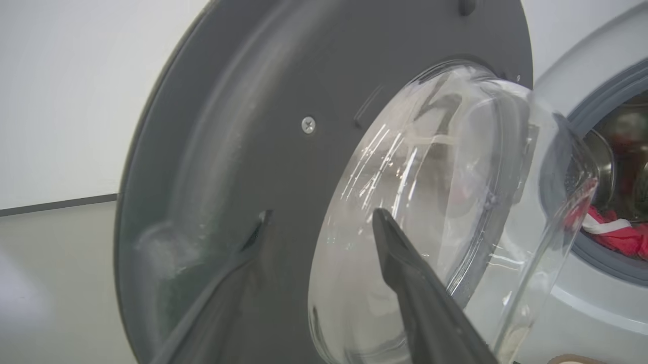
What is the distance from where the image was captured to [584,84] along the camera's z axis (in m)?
0.308

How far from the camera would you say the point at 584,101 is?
1.030ft

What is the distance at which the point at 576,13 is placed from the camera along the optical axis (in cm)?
27.5

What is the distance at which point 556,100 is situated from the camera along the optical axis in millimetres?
333

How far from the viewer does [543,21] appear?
0.295 metres

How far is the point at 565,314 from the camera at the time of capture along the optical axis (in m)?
0.425
